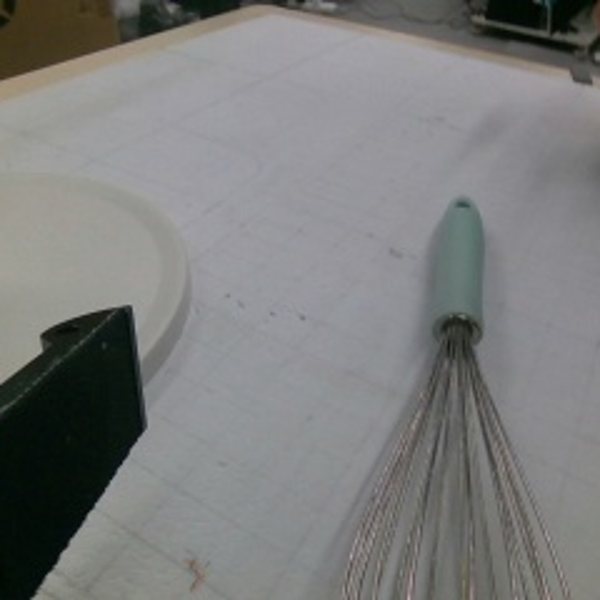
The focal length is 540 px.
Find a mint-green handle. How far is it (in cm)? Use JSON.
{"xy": [458, 233], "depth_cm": 28.1}
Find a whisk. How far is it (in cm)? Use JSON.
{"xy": [451, 538], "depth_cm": 18.0}
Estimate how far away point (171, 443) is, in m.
0.200
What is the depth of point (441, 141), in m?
0.422
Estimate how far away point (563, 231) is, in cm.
33.5
